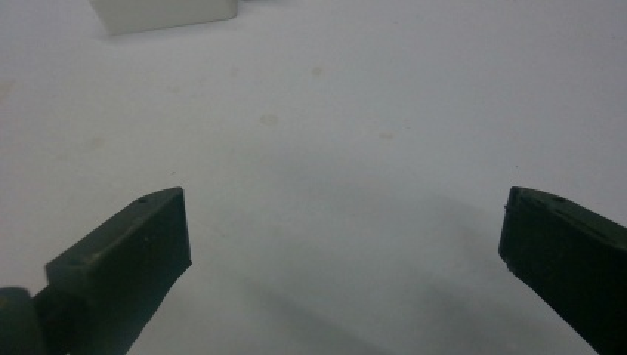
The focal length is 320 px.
From where the picture was taken, the surface at (525,31) is about 7.4 inches away.
From where the picture was taken, the surface at (573,335) is about 4.1 inches away.
From where the picture was taken, the surface at (96,89) is about 7.3 inches away.
From where the picture was taken, the surface at (448,89) is about 6.5 inches away.
From where the picture was taken, the surface at (166,172) is about 5.9 inches away.
